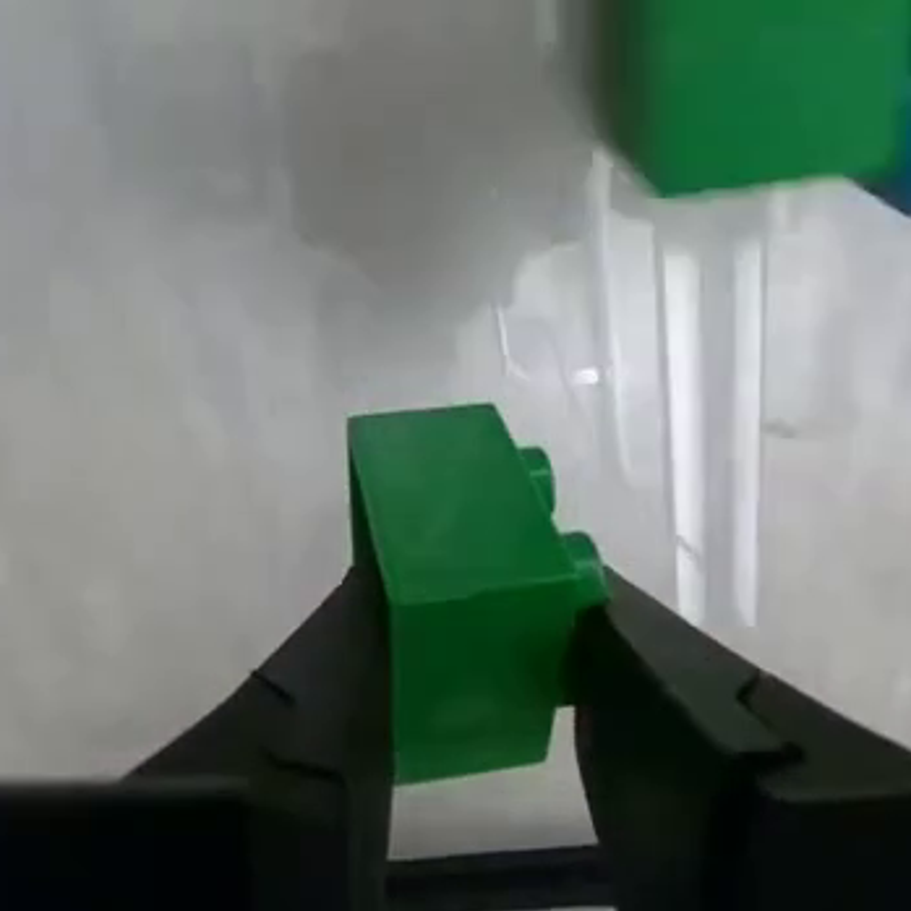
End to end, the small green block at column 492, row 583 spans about 4 cm.
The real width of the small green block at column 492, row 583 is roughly 2 cm.
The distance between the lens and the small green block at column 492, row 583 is 8 cm.
